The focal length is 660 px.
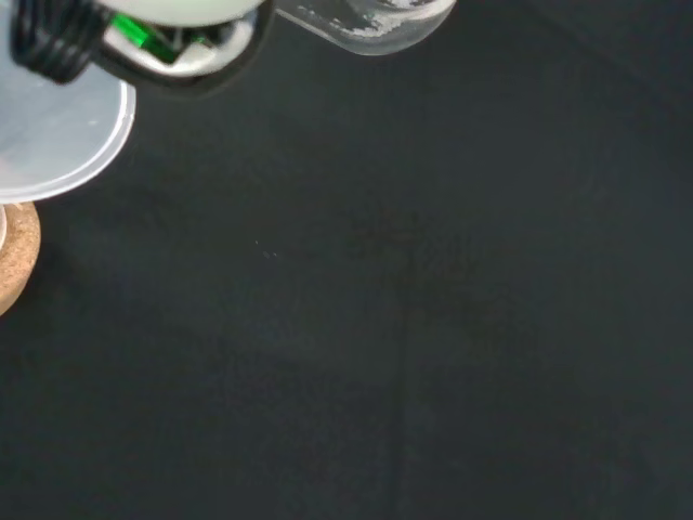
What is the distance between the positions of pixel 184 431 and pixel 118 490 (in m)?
0.040

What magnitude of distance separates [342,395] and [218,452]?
82 millimetres

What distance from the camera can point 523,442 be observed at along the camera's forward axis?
45.1cm

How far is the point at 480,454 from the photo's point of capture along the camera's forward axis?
1.403 ft

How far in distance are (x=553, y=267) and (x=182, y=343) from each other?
31.7 centimetres

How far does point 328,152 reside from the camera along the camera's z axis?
1.470 feet

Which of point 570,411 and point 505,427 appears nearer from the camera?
point 505,427

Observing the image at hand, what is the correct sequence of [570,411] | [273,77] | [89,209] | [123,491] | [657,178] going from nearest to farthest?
[123,491], [89,209], [273,77], [570,411], [657,178]

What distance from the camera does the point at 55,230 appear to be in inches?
13.09

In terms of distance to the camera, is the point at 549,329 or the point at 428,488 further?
the point at 549,329

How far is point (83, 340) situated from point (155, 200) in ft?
0.288

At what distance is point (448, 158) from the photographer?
51.3 cm

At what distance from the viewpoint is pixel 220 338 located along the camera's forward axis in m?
0.360

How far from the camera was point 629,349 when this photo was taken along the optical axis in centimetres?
54.9

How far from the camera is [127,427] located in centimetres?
31.9

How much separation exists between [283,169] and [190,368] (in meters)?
0.145

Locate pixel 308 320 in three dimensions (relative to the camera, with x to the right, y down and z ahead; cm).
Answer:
(-2.5, 3.5, 39.3)

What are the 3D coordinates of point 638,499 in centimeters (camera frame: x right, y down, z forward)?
(21.2, 17.6, 49.1)

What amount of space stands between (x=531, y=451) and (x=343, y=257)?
0.185 m

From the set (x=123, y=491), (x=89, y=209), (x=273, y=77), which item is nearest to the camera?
(x=123, y=491)

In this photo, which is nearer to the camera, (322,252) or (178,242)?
(178,242)

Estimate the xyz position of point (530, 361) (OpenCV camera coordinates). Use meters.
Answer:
(0.131, 0.073, 0.482)

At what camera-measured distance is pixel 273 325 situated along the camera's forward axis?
0.380 meters
